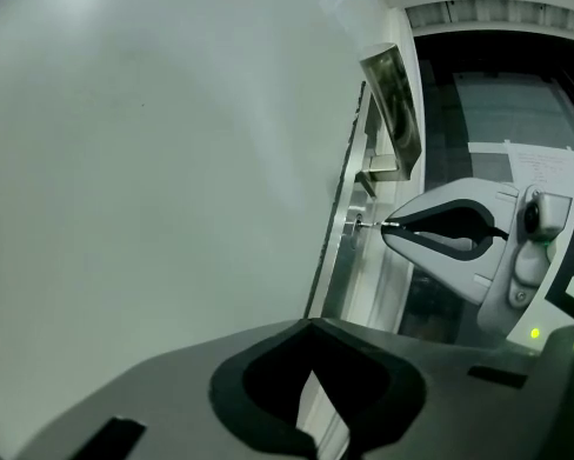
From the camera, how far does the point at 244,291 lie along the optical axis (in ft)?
0.34

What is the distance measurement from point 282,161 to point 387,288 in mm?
204

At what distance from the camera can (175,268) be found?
0.08 metres

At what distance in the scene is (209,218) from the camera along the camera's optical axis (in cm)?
8.8

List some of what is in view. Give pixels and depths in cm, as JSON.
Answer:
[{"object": "key", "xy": [369, 225], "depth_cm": 19.6}]

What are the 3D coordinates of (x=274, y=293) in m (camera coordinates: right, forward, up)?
(-0.009, 0.122, -0.045)

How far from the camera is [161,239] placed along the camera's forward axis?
0.238 ft

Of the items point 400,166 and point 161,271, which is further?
point 400,166

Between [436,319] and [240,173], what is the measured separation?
605 millimetres

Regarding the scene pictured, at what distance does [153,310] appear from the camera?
0.07 m

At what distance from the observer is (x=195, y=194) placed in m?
0.08

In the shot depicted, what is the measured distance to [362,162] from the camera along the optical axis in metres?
0.16

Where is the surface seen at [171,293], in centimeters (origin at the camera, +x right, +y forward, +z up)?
(-5.6, 7.6, -3.0)

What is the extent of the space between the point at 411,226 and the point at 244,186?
14.0cm

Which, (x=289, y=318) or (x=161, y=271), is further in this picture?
(x=289, y=318)

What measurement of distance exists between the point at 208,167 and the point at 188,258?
45mm

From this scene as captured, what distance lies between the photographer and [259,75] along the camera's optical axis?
0.306 ft

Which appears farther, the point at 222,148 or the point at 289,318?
the point at 289,318
